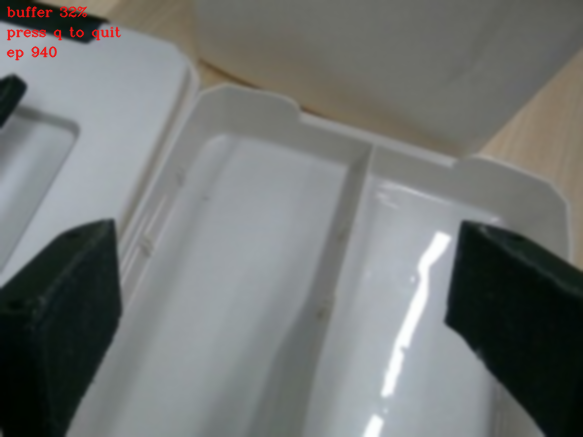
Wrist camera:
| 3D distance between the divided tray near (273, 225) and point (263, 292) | 1.3 inches |
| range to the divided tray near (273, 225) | 8.4 inches |
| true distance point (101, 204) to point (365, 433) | 5.5 inches |
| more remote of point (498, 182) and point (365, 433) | point (498, 182) |
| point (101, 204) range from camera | 7.0 inches |
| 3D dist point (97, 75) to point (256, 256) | 4.5 inches |
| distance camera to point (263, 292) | 7.9 inches |
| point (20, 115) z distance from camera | 7.6 inches |
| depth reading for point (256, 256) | 8.1 inches |
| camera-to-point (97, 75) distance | 8.0 inches |
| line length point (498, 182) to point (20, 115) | 8.8 inches |
